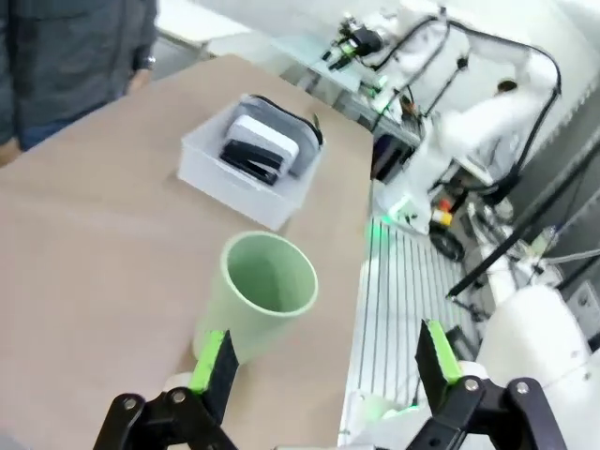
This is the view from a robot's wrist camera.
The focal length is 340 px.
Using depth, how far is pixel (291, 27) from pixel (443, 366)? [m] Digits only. 3.790
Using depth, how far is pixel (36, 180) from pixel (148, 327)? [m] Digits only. 0.287
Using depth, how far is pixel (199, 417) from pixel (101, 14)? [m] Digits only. 0.721
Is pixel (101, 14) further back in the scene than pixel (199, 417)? yes
